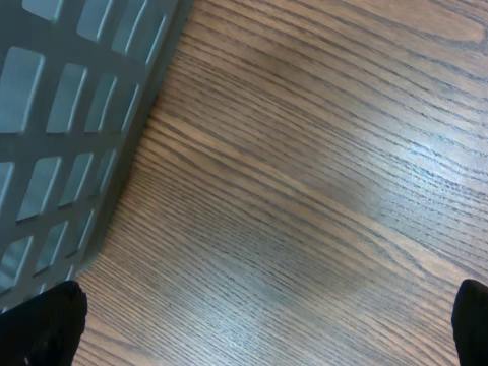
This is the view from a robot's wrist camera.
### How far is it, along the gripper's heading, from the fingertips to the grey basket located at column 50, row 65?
2.3 inches

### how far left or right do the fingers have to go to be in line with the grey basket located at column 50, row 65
3.1 inches to the left

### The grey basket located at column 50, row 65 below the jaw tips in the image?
no

